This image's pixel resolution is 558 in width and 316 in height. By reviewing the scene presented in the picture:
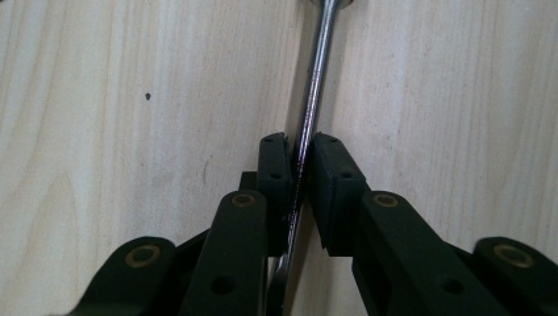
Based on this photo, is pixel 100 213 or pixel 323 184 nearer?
pixel 323 184

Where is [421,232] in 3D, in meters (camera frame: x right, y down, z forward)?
(0.031, 0.016, 0.062)

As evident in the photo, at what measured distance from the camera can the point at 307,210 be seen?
10.1cm

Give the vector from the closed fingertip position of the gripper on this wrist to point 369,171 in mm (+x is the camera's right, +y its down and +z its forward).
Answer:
(26, 3, 2)

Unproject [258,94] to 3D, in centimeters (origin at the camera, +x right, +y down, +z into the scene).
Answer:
(-0.8, -2.6, 11.6)

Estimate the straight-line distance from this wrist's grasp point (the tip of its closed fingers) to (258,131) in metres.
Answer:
0.023

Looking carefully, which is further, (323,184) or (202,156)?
(202,156)

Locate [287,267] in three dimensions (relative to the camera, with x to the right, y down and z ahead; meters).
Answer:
(0.003, 0.040, 0.104)

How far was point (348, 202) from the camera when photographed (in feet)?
0.258

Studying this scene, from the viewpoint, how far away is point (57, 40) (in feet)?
0.395

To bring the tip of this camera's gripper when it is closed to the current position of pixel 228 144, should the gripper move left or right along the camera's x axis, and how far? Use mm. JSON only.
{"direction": "left", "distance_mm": 30}

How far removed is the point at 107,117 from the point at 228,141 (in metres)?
0.052

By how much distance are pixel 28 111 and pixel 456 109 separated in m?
0.176

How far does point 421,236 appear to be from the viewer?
0.200ft

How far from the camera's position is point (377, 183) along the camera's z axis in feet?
0.371

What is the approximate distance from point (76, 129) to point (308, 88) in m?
0.098

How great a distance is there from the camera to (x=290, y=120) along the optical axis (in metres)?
0.113

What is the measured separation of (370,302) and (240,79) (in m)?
0.091

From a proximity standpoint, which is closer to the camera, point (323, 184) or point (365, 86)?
point (323, 184)

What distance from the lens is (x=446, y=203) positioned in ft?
0.367

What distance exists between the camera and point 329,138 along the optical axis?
98 millimetres

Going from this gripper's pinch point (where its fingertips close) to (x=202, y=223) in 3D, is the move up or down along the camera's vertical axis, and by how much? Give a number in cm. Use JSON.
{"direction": "down", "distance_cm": 2.4}

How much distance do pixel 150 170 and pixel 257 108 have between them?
0.050 meters

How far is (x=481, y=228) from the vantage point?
0.111m

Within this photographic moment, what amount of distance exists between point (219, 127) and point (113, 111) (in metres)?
0.045
